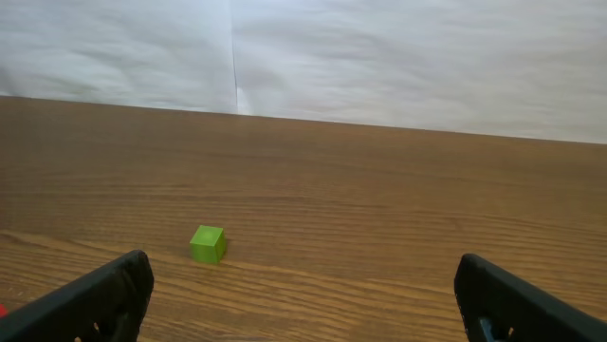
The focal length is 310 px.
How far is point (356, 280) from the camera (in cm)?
30.3
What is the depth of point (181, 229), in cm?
36.1
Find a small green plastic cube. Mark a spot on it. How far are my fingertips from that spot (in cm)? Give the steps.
Where the fingertips would meet: at (302, 269), depth: about 9.9 cm
Small green plastic cube: at (207, 242), depth: about 30.5 cm
Ahead = object depth - fingertip depth = 30.5 - 9.9 = 20.6 cm
Right of the fingertips: about -9.3 cm
Down from the fingertips: about 3.7 cm
Distance = sqrt(ahead^2 + right^2 + down^2) = sqrt(20.6^2 + (-9.3)^2 + 3.7^2) = 22.9 cm
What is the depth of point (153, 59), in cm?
62.7
